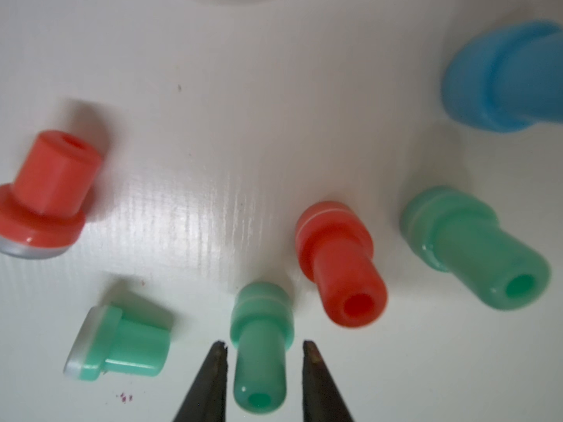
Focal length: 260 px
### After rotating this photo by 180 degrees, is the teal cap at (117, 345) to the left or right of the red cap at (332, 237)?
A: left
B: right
B

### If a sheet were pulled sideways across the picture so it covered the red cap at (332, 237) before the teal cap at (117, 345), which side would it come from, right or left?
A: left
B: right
B

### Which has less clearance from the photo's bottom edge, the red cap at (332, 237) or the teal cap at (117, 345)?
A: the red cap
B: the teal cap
B

